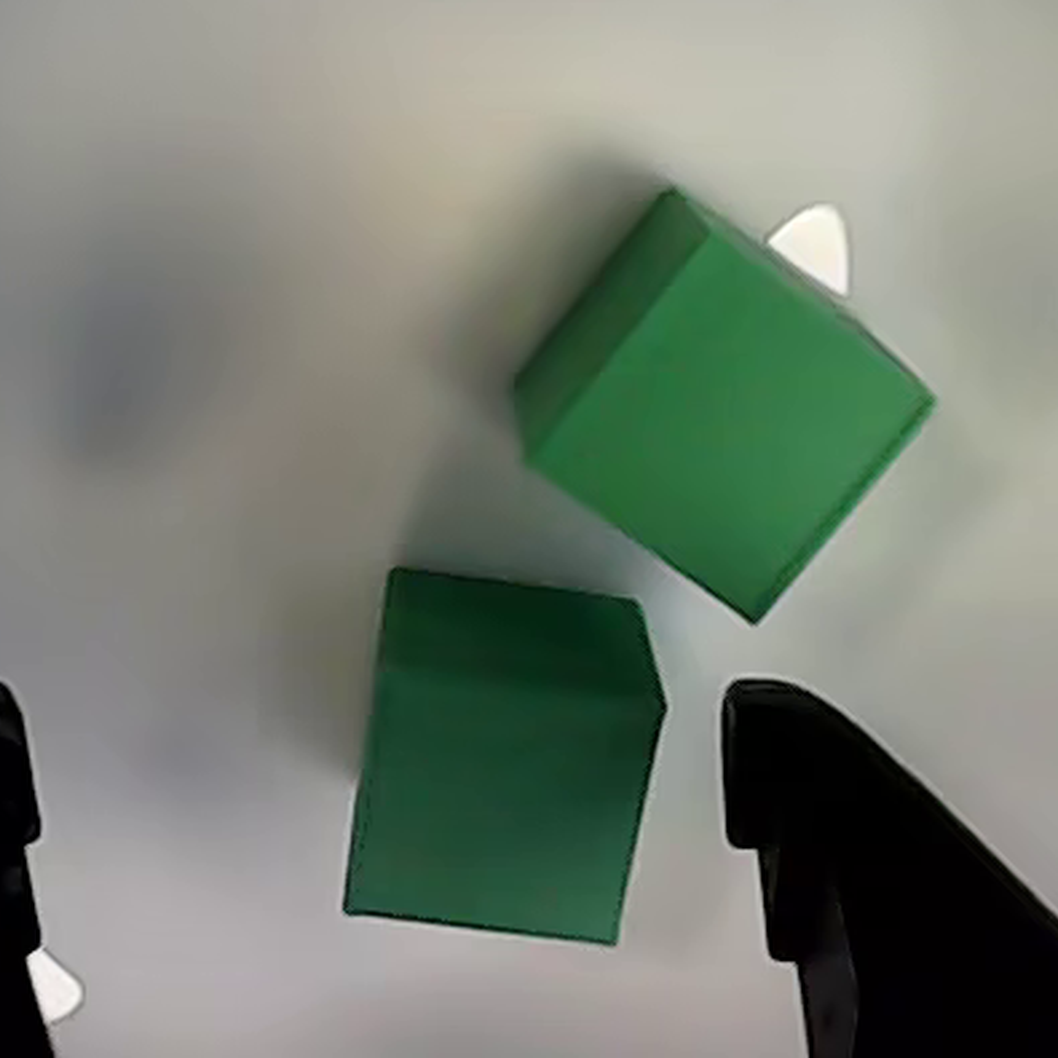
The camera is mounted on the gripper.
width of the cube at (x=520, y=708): 2 cm
